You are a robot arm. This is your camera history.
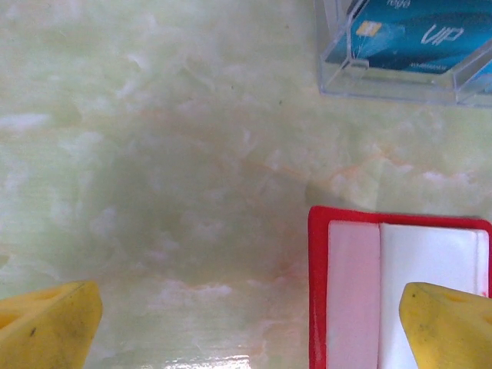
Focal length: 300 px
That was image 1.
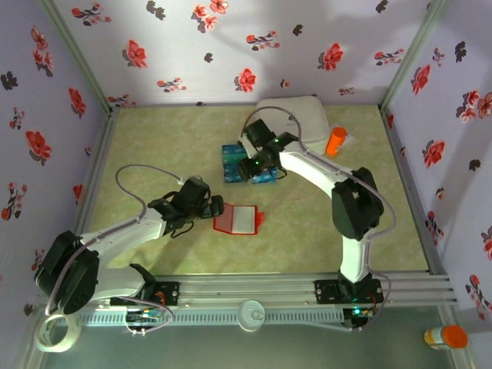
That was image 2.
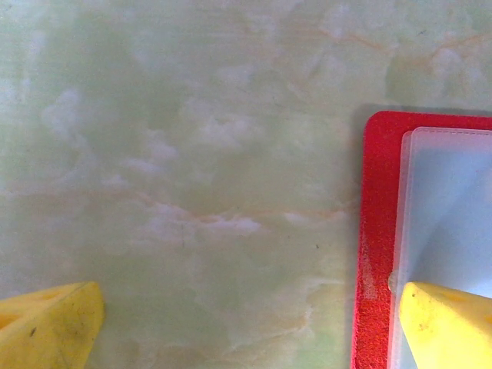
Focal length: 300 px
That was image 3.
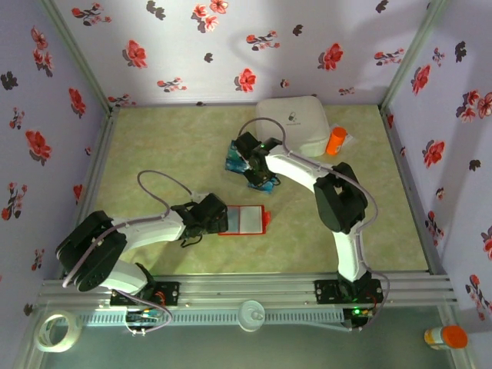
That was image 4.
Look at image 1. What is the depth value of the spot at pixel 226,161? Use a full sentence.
The spot at pixel 226,161 appears at a camera distance of 6.4 inches.
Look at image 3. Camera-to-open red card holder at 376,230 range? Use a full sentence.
The depth of the open red card holder at 376,230 is 3.9 inches.
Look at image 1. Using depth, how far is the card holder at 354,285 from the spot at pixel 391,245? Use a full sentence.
The actual distance between the card holder at 354,285 and the spot at pixel 391,245 is close to 1.3 inches.
